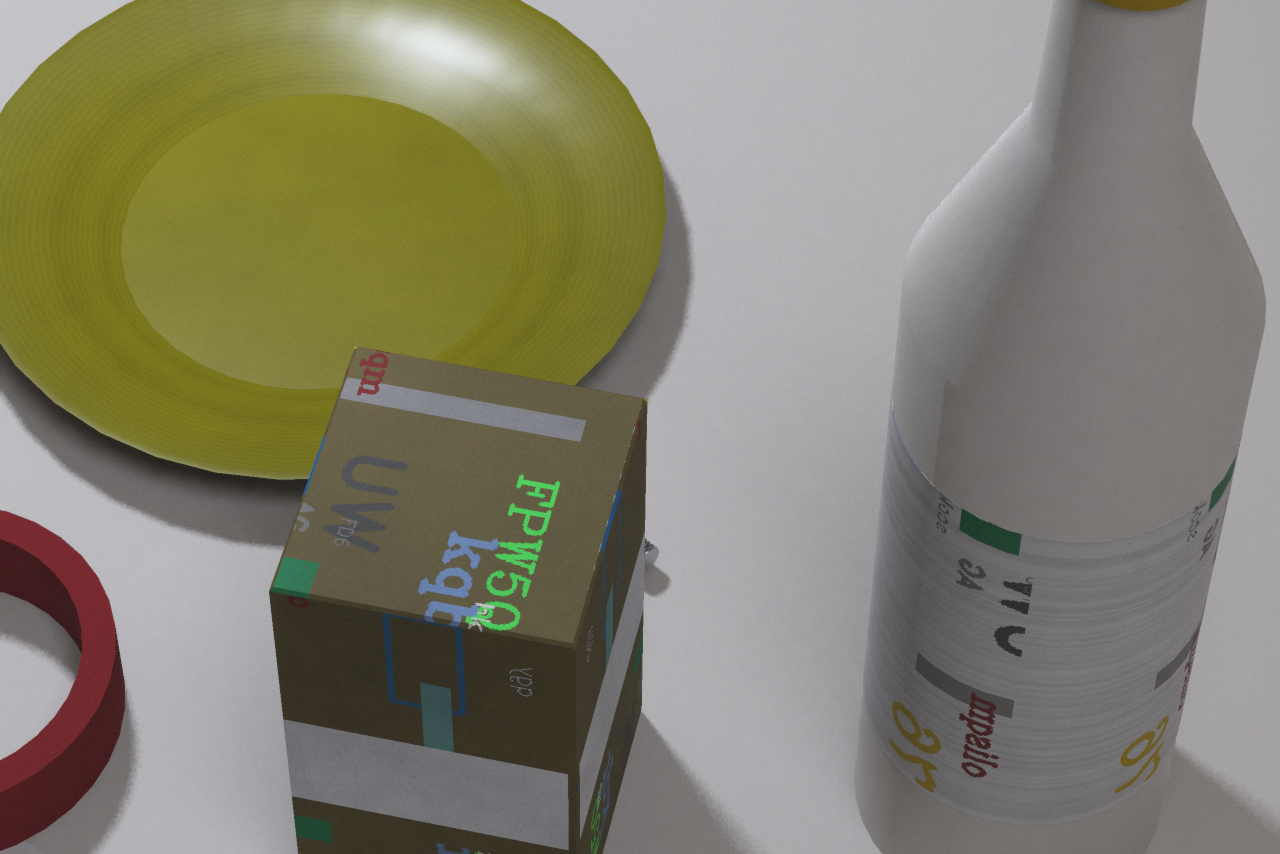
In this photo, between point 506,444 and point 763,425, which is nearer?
point 506,444

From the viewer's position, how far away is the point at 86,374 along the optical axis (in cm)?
100.0

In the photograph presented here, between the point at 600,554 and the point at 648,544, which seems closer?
the point at 600,554

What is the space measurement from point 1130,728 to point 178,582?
0.26 m

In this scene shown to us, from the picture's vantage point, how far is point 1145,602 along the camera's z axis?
32.39 inches

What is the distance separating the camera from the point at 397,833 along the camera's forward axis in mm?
886

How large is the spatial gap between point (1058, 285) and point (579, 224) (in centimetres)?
30.0

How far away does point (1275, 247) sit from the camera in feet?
3.45

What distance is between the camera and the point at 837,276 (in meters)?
1.04

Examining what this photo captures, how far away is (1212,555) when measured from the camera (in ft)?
2.75

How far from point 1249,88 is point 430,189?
23.7cm

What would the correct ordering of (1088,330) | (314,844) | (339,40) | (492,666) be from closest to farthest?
(1088,330) → (492,666) → (314,844) → (339,40)

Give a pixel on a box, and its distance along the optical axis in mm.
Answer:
[463, 613], 817 mm

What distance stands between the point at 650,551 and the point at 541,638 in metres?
0.16

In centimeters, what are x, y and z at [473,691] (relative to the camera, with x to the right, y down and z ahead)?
(-3.6, 5.8, 83.3)

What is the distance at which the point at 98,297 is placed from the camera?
3.363 ft

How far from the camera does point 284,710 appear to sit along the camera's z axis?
856 millimetres

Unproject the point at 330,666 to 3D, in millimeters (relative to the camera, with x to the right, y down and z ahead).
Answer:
(-68, 53, 838)
